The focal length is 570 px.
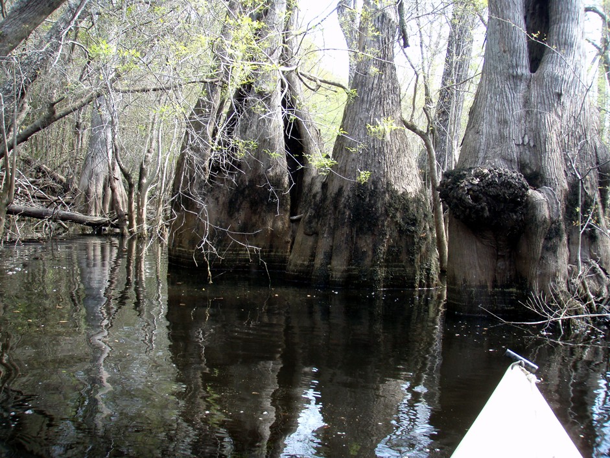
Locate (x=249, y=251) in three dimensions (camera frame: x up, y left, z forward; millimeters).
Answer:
(-480, 1197, 12290)

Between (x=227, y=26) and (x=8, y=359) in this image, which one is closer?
(x=8, y=359)

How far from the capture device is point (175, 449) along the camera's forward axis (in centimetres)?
389

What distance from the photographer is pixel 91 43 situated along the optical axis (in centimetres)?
904

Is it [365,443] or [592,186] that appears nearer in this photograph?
[365,443]

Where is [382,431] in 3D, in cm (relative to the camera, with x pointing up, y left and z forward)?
(-154, -59, 434)

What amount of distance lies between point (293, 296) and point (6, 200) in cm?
484

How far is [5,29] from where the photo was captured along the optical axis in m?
5.41

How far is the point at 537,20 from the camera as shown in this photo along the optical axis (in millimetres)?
9427

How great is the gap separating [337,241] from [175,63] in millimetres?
4523

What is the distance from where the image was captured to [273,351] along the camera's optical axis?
6.30 m

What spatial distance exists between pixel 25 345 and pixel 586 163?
7.90m

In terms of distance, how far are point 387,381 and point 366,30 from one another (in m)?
8.37

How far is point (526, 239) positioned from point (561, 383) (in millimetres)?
3008

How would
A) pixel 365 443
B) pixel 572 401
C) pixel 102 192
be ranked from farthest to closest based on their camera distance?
pixel 102 192 > pixel 572 401 > pixel 365 443

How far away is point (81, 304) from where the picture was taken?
834 cm

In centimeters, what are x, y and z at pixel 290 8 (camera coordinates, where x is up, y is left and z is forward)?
(457, 31, 1185)

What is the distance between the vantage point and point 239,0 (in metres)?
8.71

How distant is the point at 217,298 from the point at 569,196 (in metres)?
5.68

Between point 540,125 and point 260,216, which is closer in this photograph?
point 540,125

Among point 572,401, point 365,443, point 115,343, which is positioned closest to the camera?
point 365,443

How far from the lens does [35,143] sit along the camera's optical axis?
20.8m

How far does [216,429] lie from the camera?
4.22m
